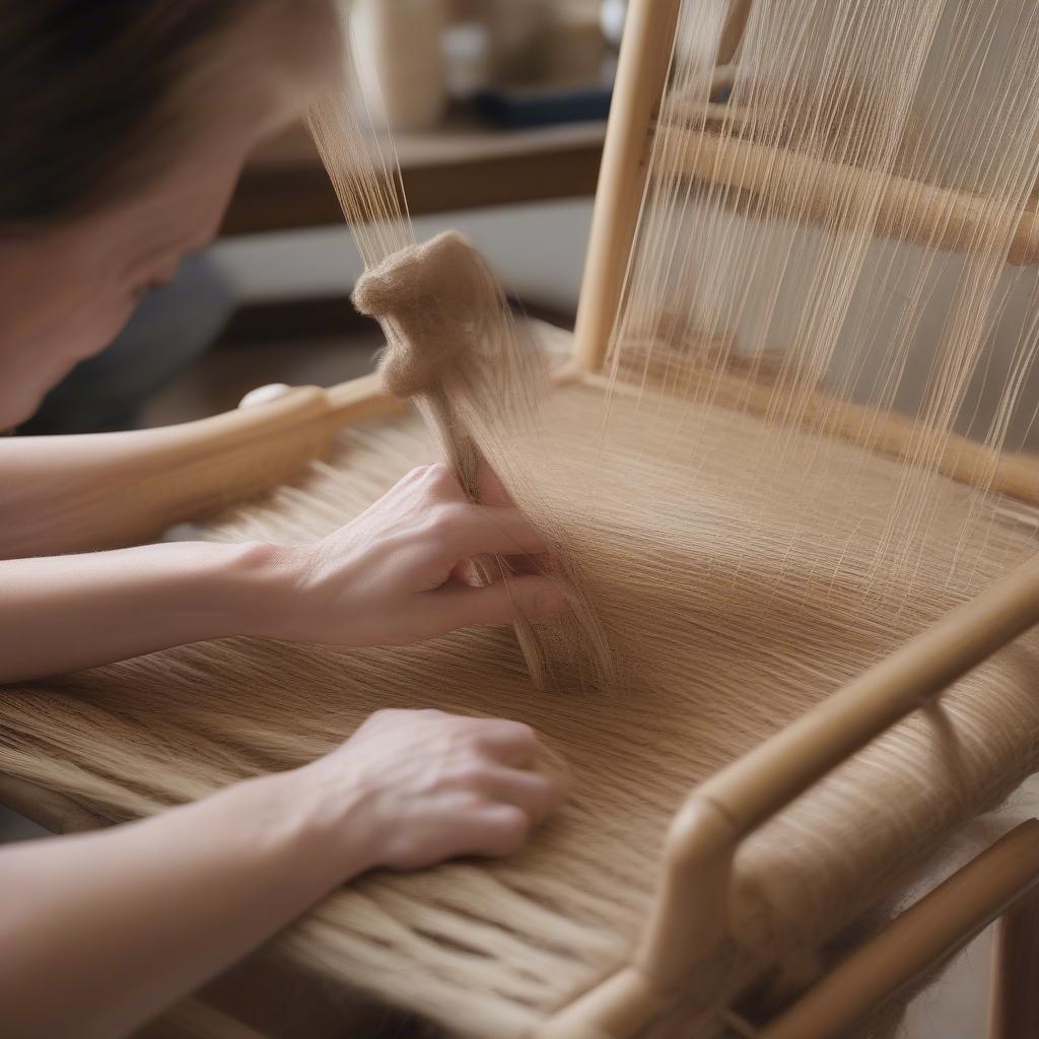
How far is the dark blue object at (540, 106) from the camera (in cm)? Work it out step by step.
Endpoints: (469, 111), (610, 105)
Real size ≈ 19.9 cm
Size in the image = √((610 - 469)² + (111 - 105)²) = 141 px
Focal length ≈ 1280 px
Depth = focal length × real size / size in the image = 1280 × 19.9 / 141 = 180.7 cm
